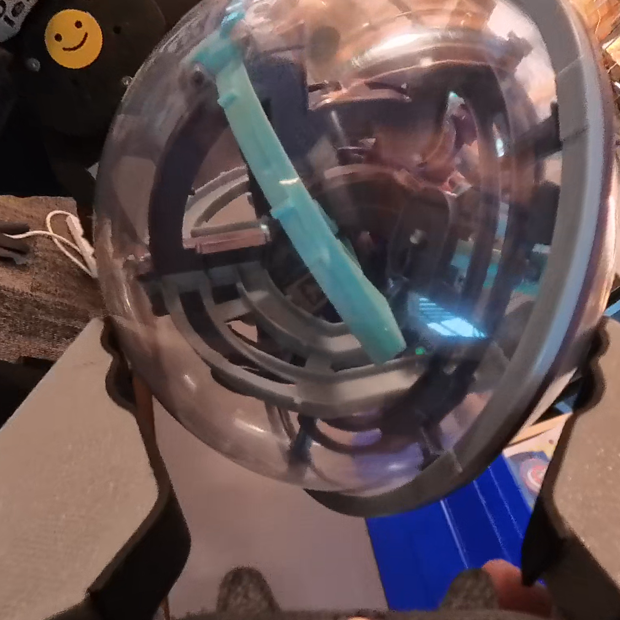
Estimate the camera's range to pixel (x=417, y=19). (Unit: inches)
Roughly 4.3 in
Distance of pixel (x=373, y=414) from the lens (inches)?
Roughly 4.0 in
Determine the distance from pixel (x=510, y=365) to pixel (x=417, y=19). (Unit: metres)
Roughly 0.084 m
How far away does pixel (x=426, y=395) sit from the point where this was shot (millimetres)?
Roughly 98 mm
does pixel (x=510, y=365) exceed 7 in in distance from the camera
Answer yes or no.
No
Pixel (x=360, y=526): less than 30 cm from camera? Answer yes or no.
No
